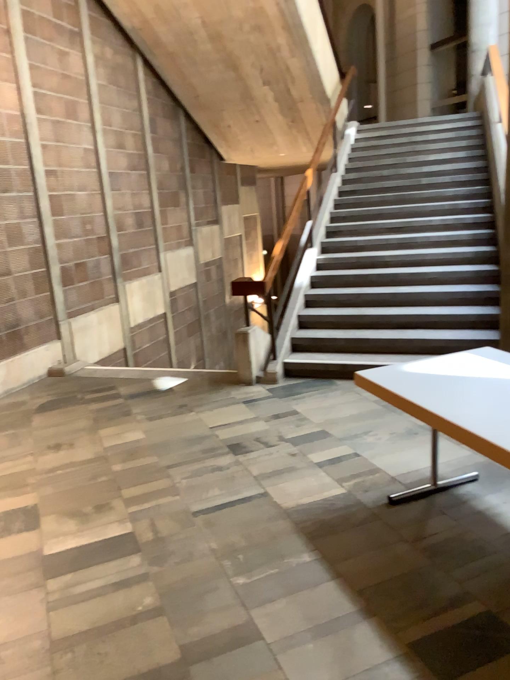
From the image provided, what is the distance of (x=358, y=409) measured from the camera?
4.27 meters

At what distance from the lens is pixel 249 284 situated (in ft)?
16.4

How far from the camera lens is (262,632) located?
7.11ft

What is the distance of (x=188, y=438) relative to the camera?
3988 mm

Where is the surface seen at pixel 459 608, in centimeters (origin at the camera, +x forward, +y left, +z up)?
(220, -81, -108)

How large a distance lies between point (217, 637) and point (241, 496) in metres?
1.03

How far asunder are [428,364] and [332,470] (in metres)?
0.94

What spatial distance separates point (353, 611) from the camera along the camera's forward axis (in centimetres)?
223

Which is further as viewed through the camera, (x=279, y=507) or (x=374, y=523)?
(x=279, y=507)

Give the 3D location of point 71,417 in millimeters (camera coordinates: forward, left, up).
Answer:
(4516, 1467, -681)

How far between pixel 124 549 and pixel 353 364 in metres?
2.77

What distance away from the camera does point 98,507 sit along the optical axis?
315 centimetres

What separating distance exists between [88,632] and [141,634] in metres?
0.22

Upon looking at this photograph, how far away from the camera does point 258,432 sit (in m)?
4.00

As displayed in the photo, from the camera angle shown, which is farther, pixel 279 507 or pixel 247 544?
pixel 279 507

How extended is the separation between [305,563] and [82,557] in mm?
1072

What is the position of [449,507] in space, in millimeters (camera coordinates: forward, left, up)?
(2895, -1008, -903)

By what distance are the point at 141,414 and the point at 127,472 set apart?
0.99 meters

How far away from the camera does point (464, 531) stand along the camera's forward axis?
269 centimetres

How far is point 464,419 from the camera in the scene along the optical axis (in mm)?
2223
